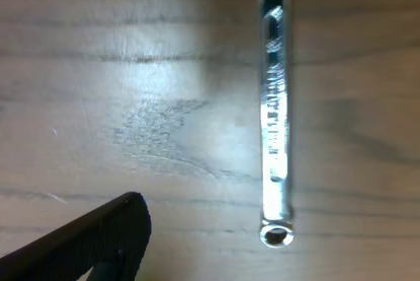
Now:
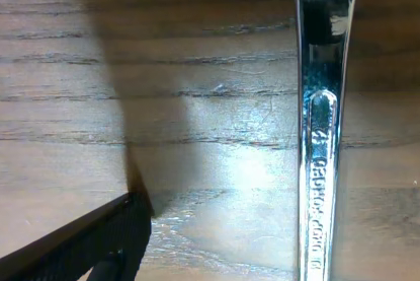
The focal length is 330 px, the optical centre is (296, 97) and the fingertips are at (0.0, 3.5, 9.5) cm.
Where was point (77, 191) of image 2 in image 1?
[98, 102]
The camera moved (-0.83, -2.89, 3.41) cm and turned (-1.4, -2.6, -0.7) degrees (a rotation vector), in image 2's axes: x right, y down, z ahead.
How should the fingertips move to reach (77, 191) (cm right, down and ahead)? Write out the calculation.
Match in image 1: (98, 102)
Lens distortion: small
Corrected for the turn = (98, 102) rotated by (1.4, 2.6, 0.7) degrees = (118, 92)
Shift in y = 92 − 191 = -99 px
Pixels from centre = 92 − 97 = -5 px
Depth = (focal length × move down − pixels from centre × move ahead) ÷ shift = (330 × (-2.89) − (-5) × 3.41) ÷ (-99) = (-953.7 − (-17.05)) ÷ (-99) = -936.65 ÷ (-99) = 9.5 cm
Right of the camera = (x − centre x) × depth ÷ focal length = (77 − 296) × 9.5 ÷ 330 = -6.3 cm
Down from the camera = (y − centre y) × depth ÷ focal length = (191 − 97) × 9.5 ÷ 330 = 2.7 cm
From the fingertips = (right, down, depth) − fingertips = (-6.3, 2.7, 9.5) − (0.0, 3.5, 9.5) = (-6.3, -0.8, 0.0) cm
Between the fingers? no
